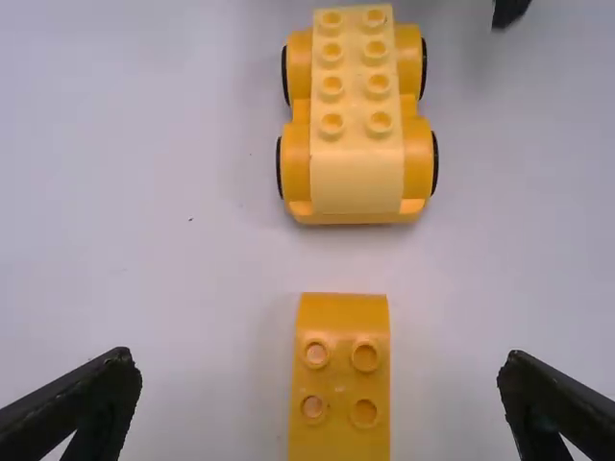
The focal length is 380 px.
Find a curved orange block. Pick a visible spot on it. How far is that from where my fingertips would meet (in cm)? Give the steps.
Where the fingertips would meet: at (317, 370), depth ~ 9.5 cm
Curved orange block: at (341, 376), depth ~ 11.7 cm
Forward = object depth - fingertip depth = 11.7 - 9.5 = 2.2 cm
Right of the fingertips ~ 0.8 cm
Down from the fingertips ~ 1.0 cm
Straight-line distance = sqrt(forward**2 + right**2 + down**2) = sqrt(2.2**2 + 0.8**2 + 1.0**2) = 2.5 cm
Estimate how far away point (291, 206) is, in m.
0.142
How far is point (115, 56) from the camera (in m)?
0.205
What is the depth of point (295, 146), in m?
0.136
